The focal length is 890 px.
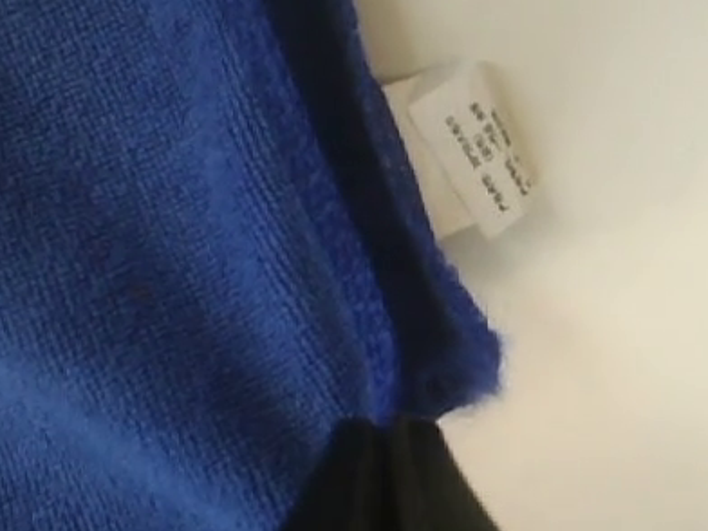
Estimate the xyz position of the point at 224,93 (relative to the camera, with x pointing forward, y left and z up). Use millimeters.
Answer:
(138, 20, 27)

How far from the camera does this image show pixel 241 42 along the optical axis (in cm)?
13.6

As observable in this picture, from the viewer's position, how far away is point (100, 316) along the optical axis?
14.5 cm

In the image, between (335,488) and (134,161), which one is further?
(134,161)

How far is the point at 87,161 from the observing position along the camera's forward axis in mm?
145

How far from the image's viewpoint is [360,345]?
0.467ft

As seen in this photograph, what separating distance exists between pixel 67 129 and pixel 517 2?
0.07 meters

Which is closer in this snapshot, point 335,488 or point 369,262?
point 335,488

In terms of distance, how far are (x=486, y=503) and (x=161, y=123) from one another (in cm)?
8.8

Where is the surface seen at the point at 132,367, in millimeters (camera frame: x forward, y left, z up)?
(145, 36, -16)

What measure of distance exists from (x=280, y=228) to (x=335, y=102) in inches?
0.86

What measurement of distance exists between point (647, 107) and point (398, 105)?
41 mm

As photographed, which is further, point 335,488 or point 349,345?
point 349,345

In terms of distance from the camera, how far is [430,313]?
0.474ft

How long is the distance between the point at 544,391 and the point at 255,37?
0.08 meters

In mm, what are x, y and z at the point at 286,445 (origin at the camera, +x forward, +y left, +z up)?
(145, 11, -29)

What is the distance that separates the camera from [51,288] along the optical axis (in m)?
0.14

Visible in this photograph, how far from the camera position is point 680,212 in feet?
0.49

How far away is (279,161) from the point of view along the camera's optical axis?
13.8 centimetres

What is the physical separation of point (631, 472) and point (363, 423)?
0.07m

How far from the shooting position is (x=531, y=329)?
0.15 meters
